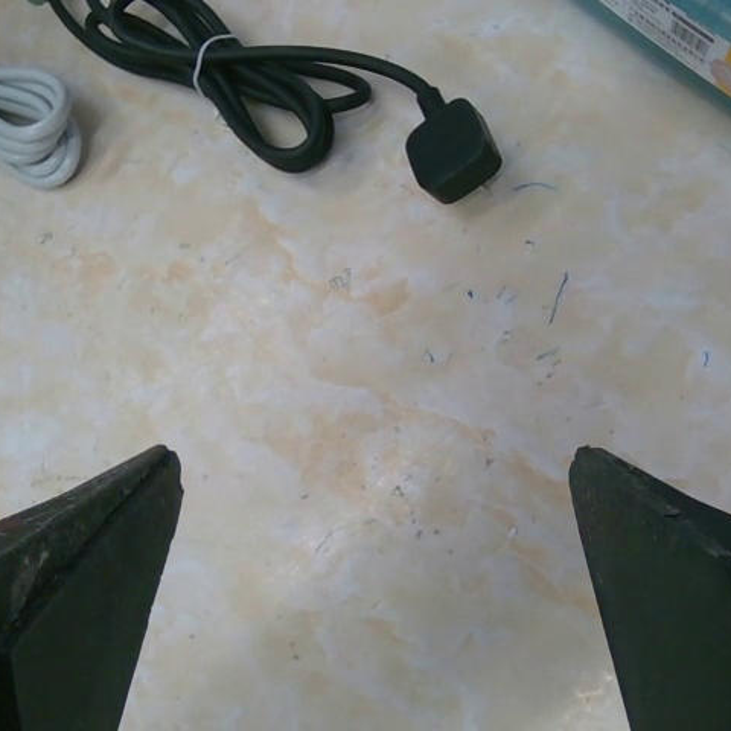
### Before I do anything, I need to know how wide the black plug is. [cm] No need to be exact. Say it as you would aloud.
Four centimetres.

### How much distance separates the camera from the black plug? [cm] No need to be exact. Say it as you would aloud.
Twenty-eight centimetres.

